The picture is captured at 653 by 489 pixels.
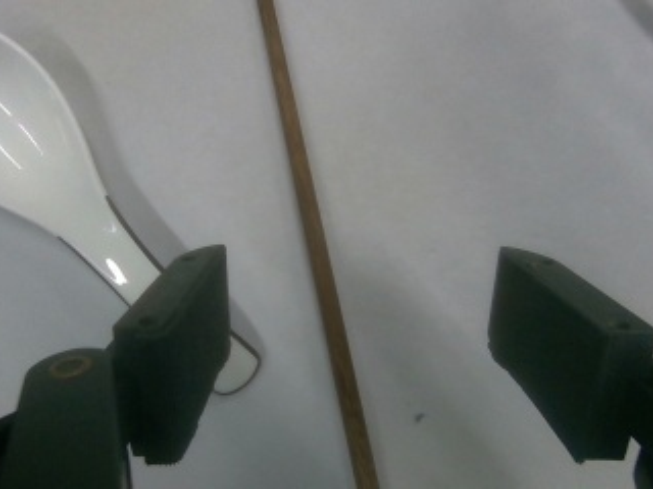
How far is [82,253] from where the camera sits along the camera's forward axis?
124 millimetres

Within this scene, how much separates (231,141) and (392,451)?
0.109 meters

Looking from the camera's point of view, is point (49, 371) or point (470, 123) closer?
point (49, 371)

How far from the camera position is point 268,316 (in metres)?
0.138

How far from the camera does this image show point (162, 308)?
0.072 metres

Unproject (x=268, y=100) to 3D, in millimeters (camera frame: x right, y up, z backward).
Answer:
(-19, 46, -142)

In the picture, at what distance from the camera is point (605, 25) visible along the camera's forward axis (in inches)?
5.78

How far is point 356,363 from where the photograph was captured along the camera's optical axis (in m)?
0.138

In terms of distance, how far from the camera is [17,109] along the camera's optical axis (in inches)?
4.96

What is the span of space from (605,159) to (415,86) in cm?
6.6

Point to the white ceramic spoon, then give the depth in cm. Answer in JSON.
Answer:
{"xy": [1, 143], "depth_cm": 12.6}

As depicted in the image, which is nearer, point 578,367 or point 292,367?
point 578,367

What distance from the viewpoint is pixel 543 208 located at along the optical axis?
143mm

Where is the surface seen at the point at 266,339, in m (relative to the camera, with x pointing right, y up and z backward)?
(-0.019, -0.029, -0.137)

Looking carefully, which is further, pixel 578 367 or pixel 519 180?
pixel 519 180

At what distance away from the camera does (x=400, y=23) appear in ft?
0.475

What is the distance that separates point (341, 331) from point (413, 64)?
89mm

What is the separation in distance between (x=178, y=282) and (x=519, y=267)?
65 millimetres
